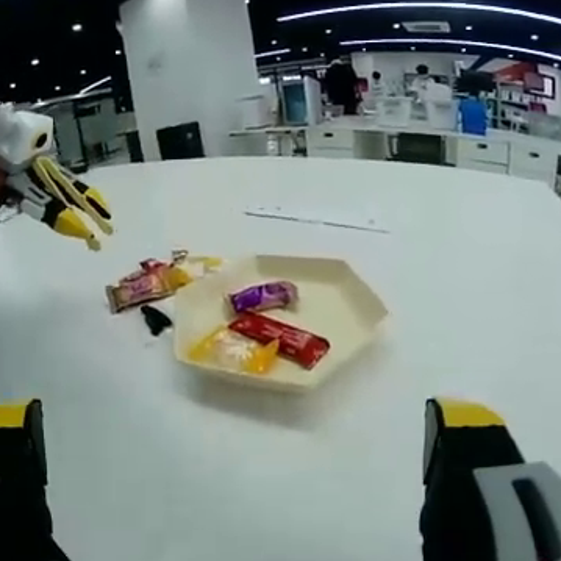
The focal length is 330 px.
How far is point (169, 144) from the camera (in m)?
2.998
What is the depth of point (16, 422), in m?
0.079
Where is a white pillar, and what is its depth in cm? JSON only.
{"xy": [186, 28], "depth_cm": 255.1}
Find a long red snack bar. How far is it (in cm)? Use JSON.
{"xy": [300, 347], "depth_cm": 27.7}
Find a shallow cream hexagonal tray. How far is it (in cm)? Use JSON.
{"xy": [339, 308], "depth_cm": 33.8}
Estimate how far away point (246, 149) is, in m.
3.320
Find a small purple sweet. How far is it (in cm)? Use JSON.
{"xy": [269, 294], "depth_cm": 34.9}
